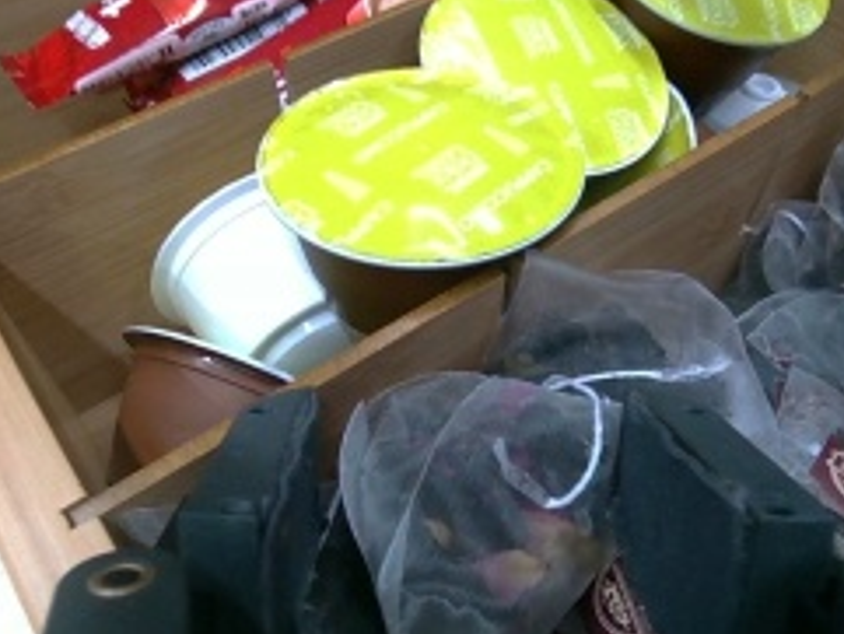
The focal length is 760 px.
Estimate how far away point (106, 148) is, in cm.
13.8
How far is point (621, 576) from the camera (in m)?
0.111
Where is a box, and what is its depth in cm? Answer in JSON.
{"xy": [19, 204], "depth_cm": 13.5}
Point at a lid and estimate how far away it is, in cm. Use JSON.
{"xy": [422, 176], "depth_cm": 11.8}
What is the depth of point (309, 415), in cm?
8.7
